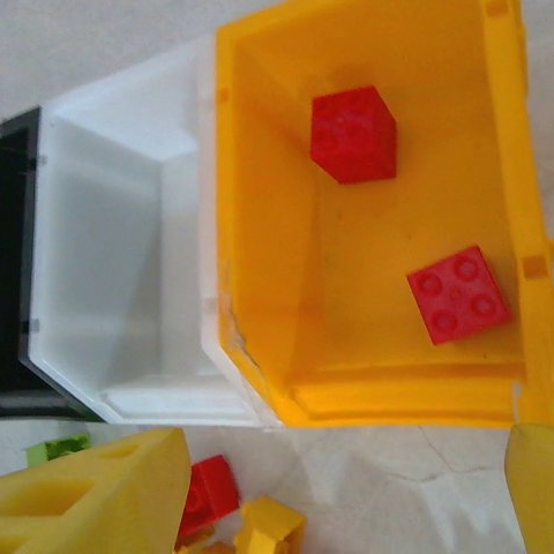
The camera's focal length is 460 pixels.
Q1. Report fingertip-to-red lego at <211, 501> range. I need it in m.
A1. I'd put it at 0.183m.

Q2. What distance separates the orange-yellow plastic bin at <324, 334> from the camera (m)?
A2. Depth: 0.243m.

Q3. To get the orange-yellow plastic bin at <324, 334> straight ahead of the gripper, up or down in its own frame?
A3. In the gripper's own frame, the vertical direction toward the orange-yellow plastic bin at <324, 334> is down.

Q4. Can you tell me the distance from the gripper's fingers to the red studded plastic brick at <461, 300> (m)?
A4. The red studded plastic brick at <461, 300> is 0.103m away.

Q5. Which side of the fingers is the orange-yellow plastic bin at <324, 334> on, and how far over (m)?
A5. My estimate is 0.010m to the left.

